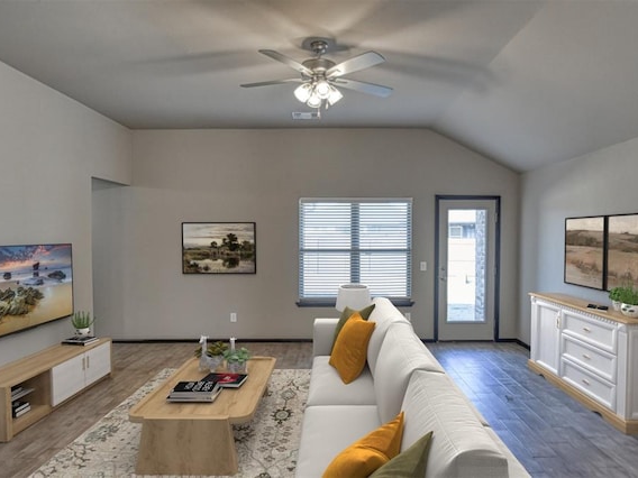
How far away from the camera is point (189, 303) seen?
5094 millimetres

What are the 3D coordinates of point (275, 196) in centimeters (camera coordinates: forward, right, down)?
(504, -62, -60)

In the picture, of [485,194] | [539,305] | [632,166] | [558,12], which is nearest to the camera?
[558,12]

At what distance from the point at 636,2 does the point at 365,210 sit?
3.44 meters

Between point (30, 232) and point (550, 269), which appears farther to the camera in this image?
point (550, 269)

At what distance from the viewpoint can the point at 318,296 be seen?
509 centimetres

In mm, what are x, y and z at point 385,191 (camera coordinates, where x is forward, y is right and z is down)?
(5031, 970, -690)

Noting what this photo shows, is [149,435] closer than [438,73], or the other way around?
[149,435]

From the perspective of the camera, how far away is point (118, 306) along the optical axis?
5.09 metres

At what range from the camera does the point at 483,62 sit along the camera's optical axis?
2975 millimetres

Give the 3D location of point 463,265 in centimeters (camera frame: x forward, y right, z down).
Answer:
(505, 211, 38)

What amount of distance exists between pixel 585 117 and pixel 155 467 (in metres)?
4.39

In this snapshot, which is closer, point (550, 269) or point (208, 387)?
point (208, 387)

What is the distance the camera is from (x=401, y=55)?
2.87 meters

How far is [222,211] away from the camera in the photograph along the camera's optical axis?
507 centimetres

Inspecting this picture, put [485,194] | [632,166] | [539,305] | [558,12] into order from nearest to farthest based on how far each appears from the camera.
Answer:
[558,12], [632,166], [539,305], [485,194]

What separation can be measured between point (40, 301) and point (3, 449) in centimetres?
128

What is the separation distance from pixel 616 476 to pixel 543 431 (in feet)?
1.76

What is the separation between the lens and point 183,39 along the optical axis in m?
2.68

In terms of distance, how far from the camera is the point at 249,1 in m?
2.23

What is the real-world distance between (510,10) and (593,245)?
2549 millimetres

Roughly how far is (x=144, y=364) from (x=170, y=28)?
3671mm

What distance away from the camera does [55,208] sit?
144 inches
